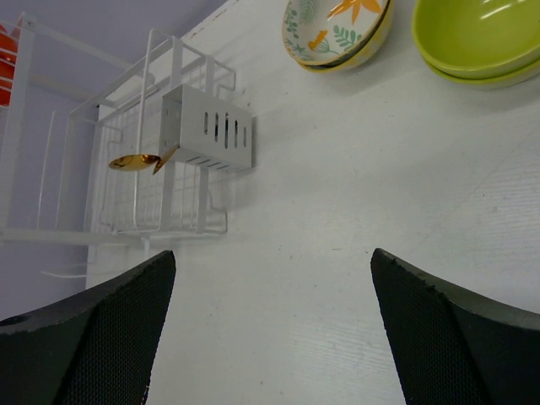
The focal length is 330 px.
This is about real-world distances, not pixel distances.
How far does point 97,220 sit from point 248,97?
0.533 metres

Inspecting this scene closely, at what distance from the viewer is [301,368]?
37.1cm

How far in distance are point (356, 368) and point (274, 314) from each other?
0.116m

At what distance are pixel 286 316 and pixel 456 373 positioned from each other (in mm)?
328

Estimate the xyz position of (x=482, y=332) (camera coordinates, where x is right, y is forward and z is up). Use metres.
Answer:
(0.043, 0.069, -0.026)

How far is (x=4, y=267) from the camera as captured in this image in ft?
2.360

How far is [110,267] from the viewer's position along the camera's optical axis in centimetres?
72.0

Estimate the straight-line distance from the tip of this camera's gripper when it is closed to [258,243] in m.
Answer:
0.291

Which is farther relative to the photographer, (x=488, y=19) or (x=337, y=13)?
(x=337, y=13)

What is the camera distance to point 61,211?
32.08 inches

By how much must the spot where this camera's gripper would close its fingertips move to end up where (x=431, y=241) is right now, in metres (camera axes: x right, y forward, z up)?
(0.141, 0.148, -0.013)

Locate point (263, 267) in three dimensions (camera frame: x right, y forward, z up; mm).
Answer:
(-17, 427, -77)

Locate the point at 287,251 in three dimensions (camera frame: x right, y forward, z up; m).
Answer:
(0.013, 0.404, -0.054)

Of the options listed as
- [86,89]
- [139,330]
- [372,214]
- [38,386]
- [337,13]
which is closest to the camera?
[38,386]

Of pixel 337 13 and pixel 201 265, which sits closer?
pixel 337 13

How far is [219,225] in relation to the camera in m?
0.490

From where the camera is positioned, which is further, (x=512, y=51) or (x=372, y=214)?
(x=372, y=214)

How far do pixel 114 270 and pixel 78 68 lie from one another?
0.465 m

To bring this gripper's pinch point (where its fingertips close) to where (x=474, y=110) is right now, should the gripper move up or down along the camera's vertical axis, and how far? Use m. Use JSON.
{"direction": "up", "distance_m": 0.103}

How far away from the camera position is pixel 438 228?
0.295 m

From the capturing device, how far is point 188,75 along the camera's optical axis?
1.961ft

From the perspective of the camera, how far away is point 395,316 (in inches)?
4.67

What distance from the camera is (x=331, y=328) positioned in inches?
13.89

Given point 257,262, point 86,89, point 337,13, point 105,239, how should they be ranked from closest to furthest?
point 337,13, point 257,262, point 105,239, point 86,89

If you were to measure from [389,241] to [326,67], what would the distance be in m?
0.185

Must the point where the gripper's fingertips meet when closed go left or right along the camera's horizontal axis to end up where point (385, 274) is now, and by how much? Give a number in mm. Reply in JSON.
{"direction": "right", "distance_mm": 44}

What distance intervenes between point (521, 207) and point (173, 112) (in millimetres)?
383
